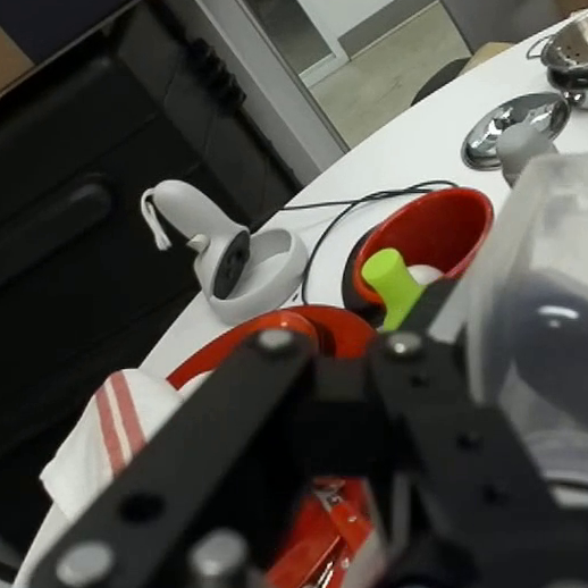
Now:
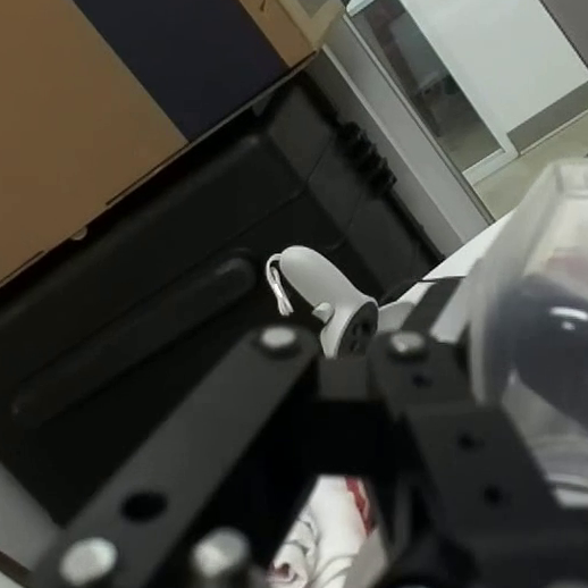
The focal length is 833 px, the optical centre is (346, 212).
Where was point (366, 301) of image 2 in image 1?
[239, 230]
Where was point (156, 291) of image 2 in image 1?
[4, 220]
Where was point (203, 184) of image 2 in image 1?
[51, 108]
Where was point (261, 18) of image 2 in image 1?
out of view
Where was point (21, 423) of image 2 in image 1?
out of view
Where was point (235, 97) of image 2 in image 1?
[84, 17]
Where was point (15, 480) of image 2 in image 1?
out of view
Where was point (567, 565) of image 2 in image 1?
on the gripper
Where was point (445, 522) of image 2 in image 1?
on the gripper
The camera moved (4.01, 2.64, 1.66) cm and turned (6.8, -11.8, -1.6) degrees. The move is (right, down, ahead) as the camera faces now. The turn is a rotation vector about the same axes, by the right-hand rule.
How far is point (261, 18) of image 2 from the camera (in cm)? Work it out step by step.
Same point in image 1: out of view, so can't triangulate
Depth by eye: about 93.0 cm
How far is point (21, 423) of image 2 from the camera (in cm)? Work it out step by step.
Same point in image 1: out of view, so can't triangulate
Depth by eye: about 116.5 cm
